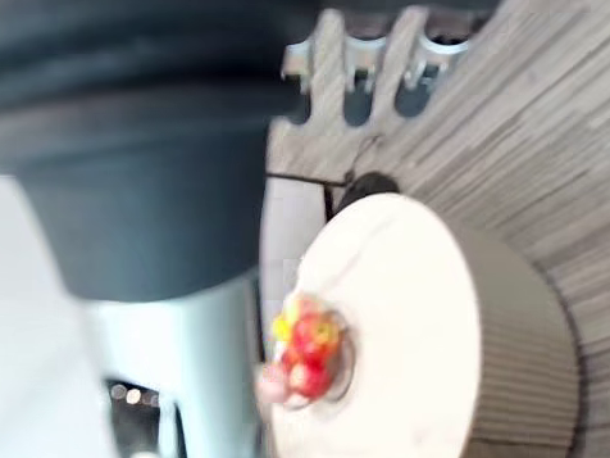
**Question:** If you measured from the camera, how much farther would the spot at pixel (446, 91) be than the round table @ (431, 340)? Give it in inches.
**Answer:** 24.8 inches behind.

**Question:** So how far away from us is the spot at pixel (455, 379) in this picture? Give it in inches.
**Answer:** It's 20.9 inches away.

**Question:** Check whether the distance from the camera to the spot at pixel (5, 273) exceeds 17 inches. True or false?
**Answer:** true

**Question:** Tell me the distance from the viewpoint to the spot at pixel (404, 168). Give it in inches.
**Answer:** Looks like 51.4 inches.

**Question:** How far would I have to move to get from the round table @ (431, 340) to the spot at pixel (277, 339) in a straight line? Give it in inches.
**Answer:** Best guess: 12.6 inches.

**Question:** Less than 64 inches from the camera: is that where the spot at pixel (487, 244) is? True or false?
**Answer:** true

